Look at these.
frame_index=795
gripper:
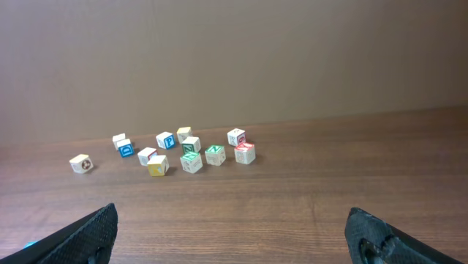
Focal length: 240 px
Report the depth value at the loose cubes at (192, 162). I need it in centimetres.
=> 46 centimeters.
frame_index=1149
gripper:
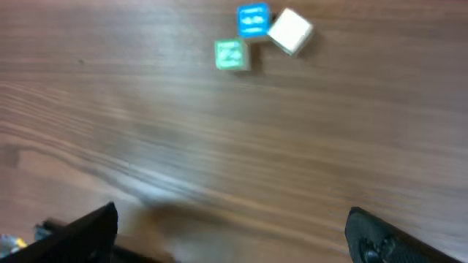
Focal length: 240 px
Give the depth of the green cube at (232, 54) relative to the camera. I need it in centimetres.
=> 25 centimeters.
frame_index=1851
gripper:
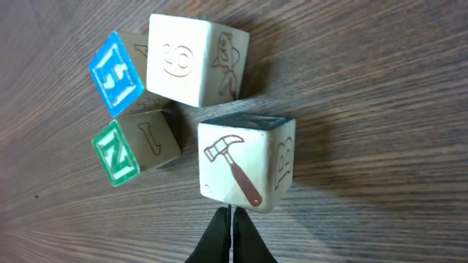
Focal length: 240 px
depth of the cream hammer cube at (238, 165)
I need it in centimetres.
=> 8 centimeters.
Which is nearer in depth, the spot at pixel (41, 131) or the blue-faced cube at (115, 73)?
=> The blue-faced cube at (115, 73).
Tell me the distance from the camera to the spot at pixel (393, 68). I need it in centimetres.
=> 8 centimeters.
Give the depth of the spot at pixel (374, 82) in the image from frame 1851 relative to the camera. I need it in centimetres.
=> 8 centimeters.
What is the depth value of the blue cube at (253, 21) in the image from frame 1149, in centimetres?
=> 24 centimeters.
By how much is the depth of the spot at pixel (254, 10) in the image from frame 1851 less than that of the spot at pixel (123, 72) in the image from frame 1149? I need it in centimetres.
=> 23 centimeters.
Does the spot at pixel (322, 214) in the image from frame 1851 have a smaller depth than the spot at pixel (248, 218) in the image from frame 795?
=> Yes.
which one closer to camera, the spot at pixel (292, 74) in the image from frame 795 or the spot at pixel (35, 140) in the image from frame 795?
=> The spot at pixel (292, 74) in the image from frame 795.
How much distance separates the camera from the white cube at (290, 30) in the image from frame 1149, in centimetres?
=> 23 centimeters.
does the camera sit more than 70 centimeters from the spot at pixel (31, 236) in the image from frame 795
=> No.
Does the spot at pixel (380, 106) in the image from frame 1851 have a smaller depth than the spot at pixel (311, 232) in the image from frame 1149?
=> Yes.
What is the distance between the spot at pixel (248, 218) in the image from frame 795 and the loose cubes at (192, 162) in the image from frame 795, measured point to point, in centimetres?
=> 17 centimeters.
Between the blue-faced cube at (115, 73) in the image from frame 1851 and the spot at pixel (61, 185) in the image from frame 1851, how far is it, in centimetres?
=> 19 centimeters.
